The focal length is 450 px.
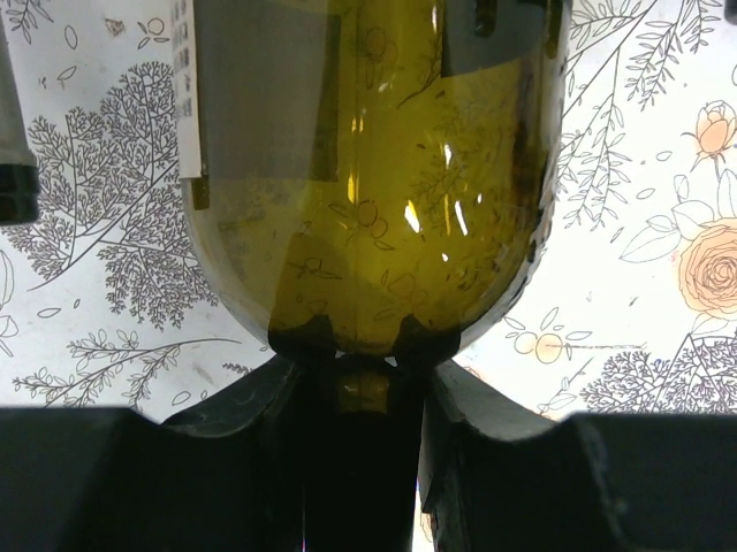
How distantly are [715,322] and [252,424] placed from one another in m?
0.20

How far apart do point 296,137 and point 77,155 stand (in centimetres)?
13.3

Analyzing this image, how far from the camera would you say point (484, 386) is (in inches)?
3.69

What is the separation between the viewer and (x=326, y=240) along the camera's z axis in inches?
3.00

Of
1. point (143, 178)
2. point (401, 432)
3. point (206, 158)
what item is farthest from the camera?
point (143, 178)

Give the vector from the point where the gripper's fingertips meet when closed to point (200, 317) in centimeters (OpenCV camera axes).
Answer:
(-6.4, -0.5, 2.5)

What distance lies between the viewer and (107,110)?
0.16m

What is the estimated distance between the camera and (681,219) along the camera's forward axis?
6.95 inches

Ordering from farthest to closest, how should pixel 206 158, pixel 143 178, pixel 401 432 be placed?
pixel 143 178
pixel 401 432
pixel 206 158

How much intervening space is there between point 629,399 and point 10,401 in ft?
0.83

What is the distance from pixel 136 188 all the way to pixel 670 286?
213 mm

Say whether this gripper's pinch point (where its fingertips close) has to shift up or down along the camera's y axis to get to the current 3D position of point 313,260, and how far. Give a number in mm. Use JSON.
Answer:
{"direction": "up", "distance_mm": 23}

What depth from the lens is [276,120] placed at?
0.07 m

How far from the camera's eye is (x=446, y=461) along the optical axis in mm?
83

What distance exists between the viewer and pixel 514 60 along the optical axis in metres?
0.07

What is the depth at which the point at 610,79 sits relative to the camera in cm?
16.7

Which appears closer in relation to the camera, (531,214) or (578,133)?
(531,214)

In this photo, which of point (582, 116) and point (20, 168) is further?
point (582, 116)

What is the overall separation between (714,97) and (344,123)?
0.17 metres

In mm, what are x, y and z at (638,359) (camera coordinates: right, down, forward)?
(112, 33, 185)

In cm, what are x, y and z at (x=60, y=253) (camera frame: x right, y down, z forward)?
(-11.7, -1.0, 16.7)

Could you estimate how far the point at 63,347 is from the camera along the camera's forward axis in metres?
0.17

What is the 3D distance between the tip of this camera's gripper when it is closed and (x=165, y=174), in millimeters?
95

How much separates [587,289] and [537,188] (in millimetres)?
114

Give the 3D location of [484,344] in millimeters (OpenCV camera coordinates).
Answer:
(46, 26, 181)

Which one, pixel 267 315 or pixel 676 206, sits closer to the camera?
pixel 267 315

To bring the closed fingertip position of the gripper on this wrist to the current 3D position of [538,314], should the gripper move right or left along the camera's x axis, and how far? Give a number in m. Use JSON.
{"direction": "right", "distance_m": 0.069}
